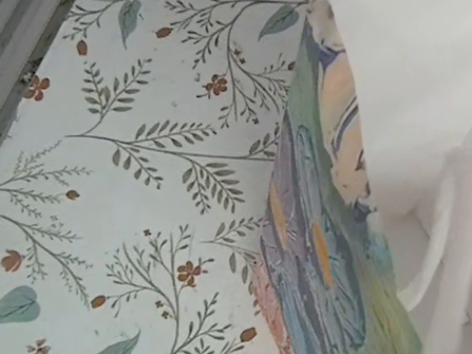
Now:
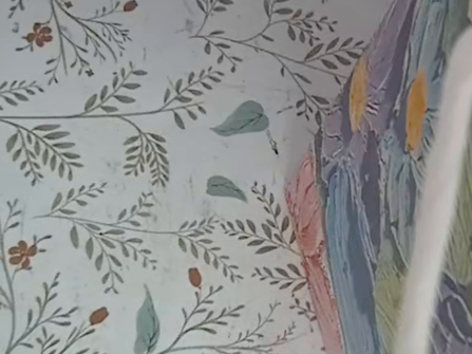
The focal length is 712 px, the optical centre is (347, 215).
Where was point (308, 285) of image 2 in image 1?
hidden
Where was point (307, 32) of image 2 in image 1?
hidden
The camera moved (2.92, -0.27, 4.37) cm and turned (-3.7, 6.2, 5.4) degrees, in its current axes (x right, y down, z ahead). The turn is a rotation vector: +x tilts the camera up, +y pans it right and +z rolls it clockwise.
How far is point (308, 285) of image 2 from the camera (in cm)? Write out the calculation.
Same point in image 1: hidden, so can't triangulate
Depth: about 38.0 cm
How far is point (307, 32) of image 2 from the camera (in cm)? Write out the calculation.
Same point in image 1: hidden, so can't triangulate
Depth: about 42.1 cm
